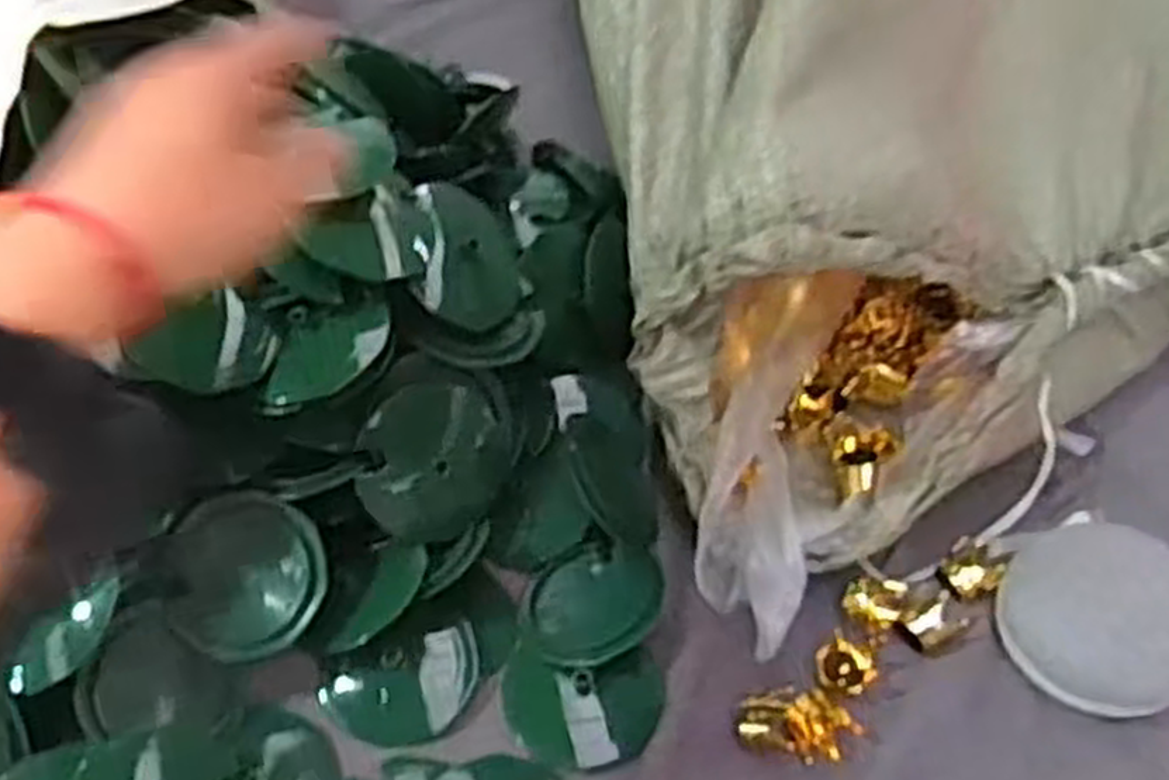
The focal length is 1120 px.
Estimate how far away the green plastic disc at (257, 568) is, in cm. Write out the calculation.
Endpoints: (246, 491), (246, 665)
True size ≈ 8.1 cm
Size in the image = 665 - 491 = 174 px
Distance = focal length · true size / size in the image = 1120 · 8.1 / 174 = 52.1 cm
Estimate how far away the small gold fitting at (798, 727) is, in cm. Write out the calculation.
Endpoints: (738, 709), (858, 739)
True size ≈ 5.7 cm
Size in the image = √((858 - 738)² + (739 - 709)²) = 124 px
Distance = focal length · true size / size in the image = 1120 · 5.7 / 124 = 51.5 cm
